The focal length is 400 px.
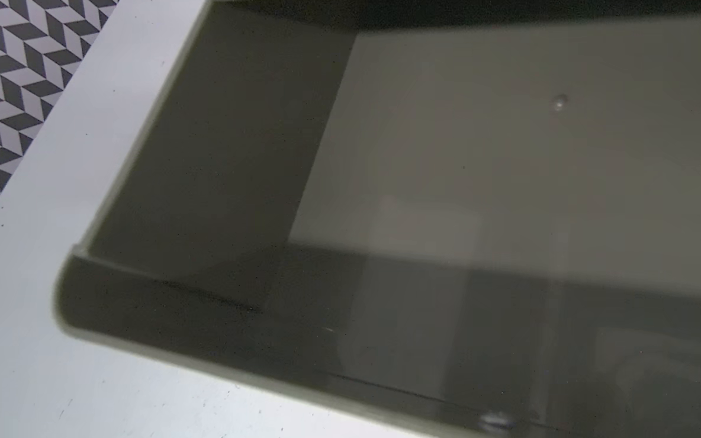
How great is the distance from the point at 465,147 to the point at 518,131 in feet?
0.059

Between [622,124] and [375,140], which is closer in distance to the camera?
[622,124]

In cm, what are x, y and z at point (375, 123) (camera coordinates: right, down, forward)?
(1.0, -3.2, 14.8)

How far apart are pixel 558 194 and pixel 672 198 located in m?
0.031

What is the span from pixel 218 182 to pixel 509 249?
0.089 meters

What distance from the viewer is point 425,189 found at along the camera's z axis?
13.1 cm

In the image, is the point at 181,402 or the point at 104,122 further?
the point at 104,122

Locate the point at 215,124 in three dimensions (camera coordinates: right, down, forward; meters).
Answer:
(-0.037, -0.025, 0.134)

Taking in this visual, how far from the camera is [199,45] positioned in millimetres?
130

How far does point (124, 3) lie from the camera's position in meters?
0.680

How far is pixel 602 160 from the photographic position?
104mm

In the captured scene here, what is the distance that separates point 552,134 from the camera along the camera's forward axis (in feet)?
0.376

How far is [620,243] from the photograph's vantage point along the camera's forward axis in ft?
0.314

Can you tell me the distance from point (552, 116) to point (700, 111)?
4.2 centimetres

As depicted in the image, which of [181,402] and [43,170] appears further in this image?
[43,170]

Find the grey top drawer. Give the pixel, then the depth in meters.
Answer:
[605,149], 0.105 meters

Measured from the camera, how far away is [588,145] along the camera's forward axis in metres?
0.108

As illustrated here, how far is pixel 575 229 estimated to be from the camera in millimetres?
103
